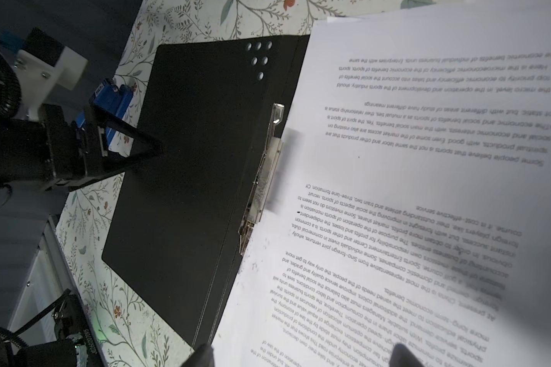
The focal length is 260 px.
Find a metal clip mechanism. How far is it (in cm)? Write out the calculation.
Pixel: (270, 155)
Endpoints: (242, 255), (282, 105)
Apparent span = sqrt((282 - 242)^2 + (255 - 105)^2) = 155 px
Actual span ≈ 13.4 cm
Distance = focal length * actual span / apparent span = 260 * 13.4 / 155 = 22.5 cm
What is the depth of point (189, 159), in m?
0.308
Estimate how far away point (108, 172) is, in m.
0.254
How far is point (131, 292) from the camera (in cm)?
33.8
